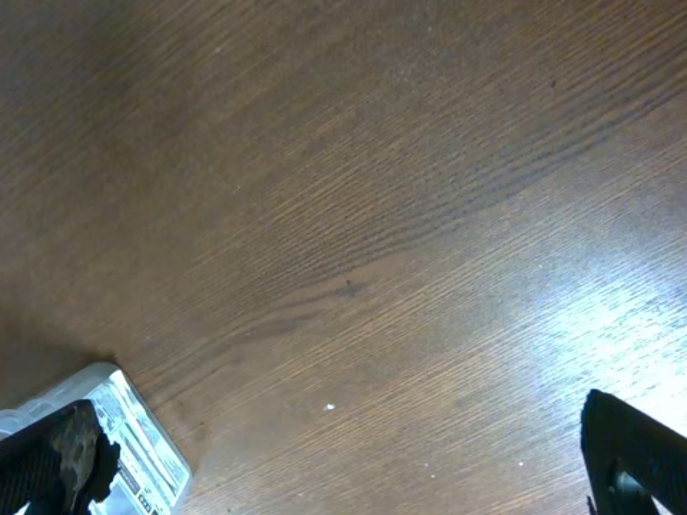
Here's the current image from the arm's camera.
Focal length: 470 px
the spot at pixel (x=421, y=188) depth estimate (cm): 28.5
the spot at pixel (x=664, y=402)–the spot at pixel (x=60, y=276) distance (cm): 40.6
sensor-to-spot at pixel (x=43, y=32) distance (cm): 27.6
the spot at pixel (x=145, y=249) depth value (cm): 30.0
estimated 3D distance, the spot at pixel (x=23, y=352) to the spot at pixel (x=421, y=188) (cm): 29.8
